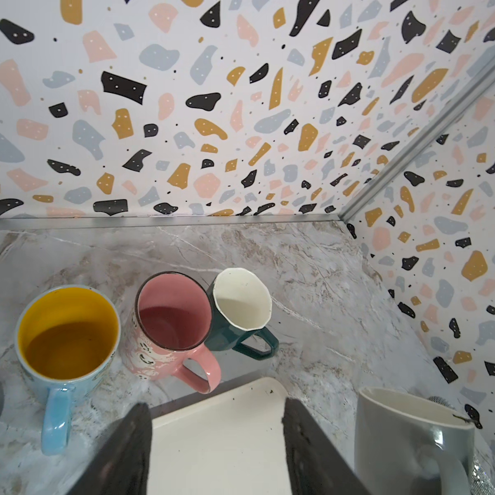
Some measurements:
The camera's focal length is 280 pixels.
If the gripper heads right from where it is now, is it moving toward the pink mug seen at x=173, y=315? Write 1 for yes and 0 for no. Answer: 0
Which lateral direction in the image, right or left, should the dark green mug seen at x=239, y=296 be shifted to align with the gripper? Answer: left
